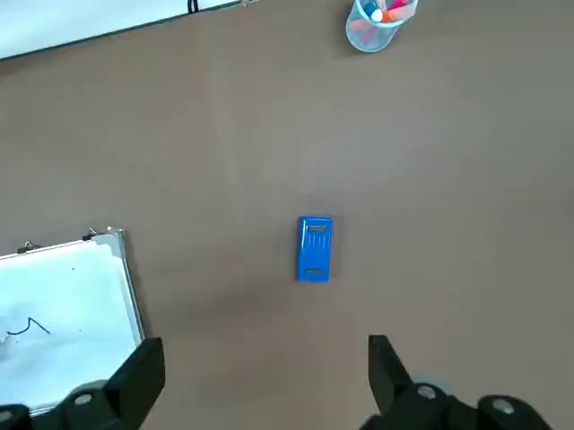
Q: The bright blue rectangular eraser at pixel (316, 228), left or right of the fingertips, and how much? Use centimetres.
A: right 5.2
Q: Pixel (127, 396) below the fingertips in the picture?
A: yes
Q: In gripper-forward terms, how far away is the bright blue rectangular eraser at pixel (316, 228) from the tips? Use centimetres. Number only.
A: 40.9
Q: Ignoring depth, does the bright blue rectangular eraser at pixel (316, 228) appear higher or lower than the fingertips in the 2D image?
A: higher
